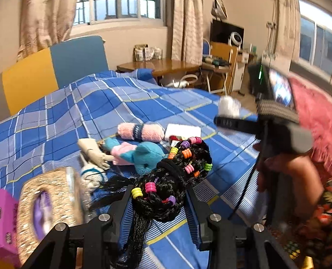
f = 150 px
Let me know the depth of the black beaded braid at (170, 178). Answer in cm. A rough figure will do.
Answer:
I'd say 11 centimeters.
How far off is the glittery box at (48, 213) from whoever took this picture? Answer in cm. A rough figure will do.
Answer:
Approximately 13 centimeters.
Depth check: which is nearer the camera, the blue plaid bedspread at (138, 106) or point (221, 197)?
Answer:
Point (221, 197) is closer to the camera.
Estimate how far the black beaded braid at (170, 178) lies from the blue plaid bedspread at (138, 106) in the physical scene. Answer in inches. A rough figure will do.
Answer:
Straight line: 19 inches.
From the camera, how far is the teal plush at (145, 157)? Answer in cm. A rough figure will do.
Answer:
29 centimeters, roughly.
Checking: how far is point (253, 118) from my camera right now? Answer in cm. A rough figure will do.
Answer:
I'd estimate 55 centimeters.
